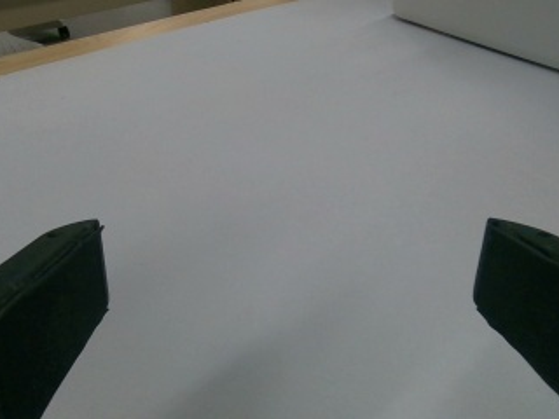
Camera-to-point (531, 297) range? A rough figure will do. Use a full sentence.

Point (531, 297) has a depth from the camera of 0.08 m.

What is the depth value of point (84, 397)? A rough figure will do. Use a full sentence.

From the lens, point (84, 397) is about 0.13 m away.

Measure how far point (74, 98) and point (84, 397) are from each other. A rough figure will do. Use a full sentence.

The actual distance between point (74, 98) and point (84, 397) is close to 0.23 m.

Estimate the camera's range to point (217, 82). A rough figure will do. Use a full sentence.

Point (217, 82) sits 0.31 m from the camera.

